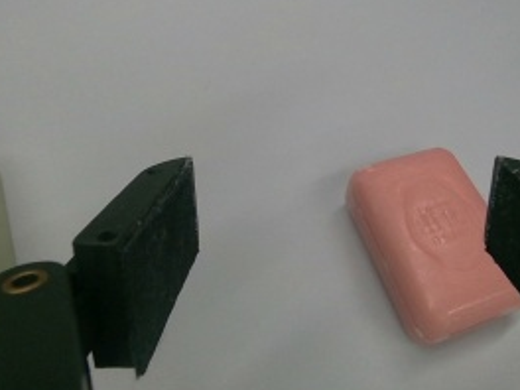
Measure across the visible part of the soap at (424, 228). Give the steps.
Actual span: about 7.6 cm
Opposite edges: (394, 158), (469, 329)
Span in the image = sqrt((469 - 394)^2 + (329 - 158)^2) = 187 px
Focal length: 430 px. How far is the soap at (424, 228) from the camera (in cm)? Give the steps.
Distance from the camera = focal length * actual span / span in the image = 430 * 7.6 / 187 = 17.5 cm
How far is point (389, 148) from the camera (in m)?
0.23
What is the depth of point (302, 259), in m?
0.19
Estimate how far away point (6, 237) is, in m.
0.18
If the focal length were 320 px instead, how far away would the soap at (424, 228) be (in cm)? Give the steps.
Distance from the camera = focal length * actual span / span in the image = 320 * 7.6 / 187 = 13.0 cm
